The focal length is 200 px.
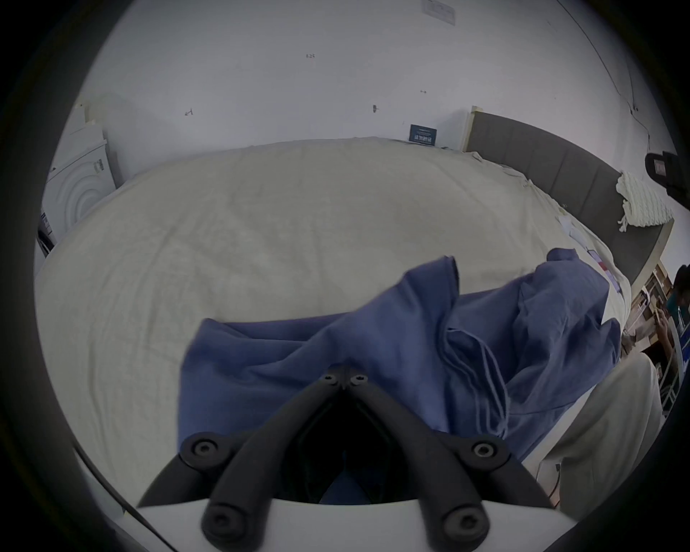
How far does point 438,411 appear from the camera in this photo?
10.3cm

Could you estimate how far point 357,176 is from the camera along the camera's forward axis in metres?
0.378

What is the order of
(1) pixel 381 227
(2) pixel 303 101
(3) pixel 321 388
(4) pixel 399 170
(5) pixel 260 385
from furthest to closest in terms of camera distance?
(2) pixel 303 101, (4) pixel 399 170, (1) pixel 381 227, (5) pixel 260 385, (3) pixel 321 388

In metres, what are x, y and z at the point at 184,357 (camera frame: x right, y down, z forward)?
(-0.121, 0.060, 0.114)

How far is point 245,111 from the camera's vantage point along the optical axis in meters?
0.709

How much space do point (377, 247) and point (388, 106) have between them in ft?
3.493

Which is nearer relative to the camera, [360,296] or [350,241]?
[360,296]

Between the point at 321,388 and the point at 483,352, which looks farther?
the point at 483,352

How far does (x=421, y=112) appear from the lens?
2.764 ft

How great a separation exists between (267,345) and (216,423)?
0.066 meters

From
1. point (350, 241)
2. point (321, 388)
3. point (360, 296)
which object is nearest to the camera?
point (321, 388)

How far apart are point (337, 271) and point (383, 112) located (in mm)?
1096

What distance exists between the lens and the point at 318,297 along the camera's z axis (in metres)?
0.170

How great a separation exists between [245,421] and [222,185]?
414mm

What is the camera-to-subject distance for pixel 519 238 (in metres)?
0.278

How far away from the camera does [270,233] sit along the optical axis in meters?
0.227

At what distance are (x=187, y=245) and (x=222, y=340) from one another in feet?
0.534

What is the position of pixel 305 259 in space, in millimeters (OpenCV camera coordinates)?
(-40, -17, 201)

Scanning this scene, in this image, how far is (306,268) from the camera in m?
0.191

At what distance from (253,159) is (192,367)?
1.912 feet

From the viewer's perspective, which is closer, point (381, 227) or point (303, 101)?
point (381, 227)

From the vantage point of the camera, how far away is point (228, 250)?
0.204 m

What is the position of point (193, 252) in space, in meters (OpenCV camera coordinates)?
(-0.181, -0.028, 0.197)
